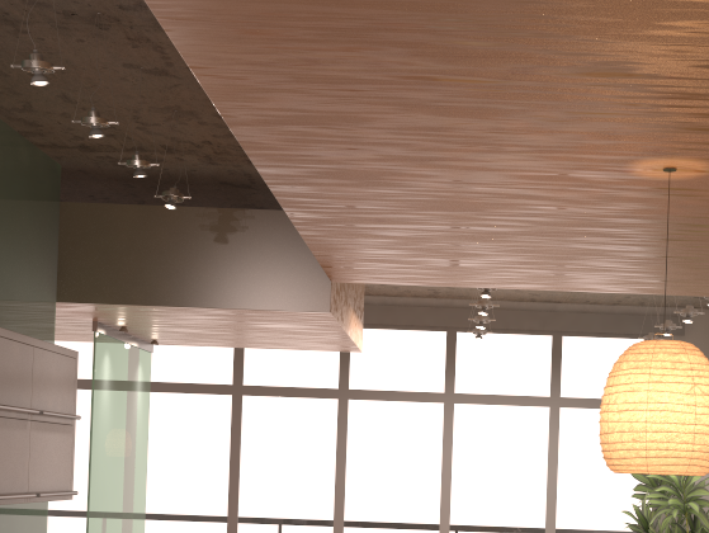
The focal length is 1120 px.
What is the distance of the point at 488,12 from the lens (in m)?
2.67

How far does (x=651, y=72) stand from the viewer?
296 centimetres

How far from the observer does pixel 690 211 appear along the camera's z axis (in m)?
4.36

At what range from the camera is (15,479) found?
498 cm

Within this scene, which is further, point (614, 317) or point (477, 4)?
point (614, 317)

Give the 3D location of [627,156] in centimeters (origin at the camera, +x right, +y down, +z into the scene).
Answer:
(89, -36, 370)

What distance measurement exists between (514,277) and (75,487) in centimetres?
635

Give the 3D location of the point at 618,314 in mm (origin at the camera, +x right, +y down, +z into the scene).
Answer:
(2536, 439, 10703)

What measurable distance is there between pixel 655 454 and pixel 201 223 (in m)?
3.74

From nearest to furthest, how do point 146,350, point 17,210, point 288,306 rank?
point 17,210 < point 288,306 < point 146,350

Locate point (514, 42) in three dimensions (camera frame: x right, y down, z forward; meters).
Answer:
(0.39, -0.54, 2.83)

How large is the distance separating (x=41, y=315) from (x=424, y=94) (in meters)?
3.76

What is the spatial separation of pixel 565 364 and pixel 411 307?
1575 mm

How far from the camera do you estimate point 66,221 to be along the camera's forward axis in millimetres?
6696

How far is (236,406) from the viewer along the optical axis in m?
10.9

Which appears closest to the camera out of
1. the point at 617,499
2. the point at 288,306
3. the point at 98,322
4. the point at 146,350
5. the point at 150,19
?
the point at 150,19

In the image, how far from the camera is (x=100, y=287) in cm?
661

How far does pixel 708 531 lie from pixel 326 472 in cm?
375

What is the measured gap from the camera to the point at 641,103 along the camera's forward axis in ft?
10.5

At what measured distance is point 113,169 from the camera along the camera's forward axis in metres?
6.77

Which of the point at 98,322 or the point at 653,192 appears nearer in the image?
the point at 653,192

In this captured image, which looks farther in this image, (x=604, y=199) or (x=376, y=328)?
(x=376, y=328)

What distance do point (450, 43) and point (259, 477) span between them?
27.4ft
